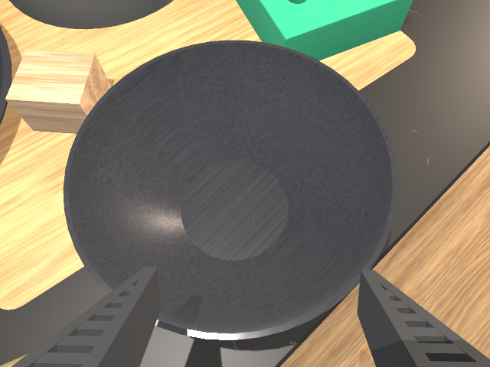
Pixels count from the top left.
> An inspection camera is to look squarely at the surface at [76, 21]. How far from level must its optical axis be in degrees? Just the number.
8
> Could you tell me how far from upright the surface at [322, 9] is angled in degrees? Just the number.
90
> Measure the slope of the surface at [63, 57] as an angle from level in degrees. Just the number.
0
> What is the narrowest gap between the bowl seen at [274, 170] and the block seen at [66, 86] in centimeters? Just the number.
3.5
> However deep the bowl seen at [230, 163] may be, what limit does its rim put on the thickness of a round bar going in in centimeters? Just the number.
14.7
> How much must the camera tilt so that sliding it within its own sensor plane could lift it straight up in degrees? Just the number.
65
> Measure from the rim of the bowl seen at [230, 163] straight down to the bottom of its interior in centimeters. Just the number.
5.4
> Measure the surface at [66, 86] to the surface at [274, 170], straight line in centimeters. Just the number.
13.2
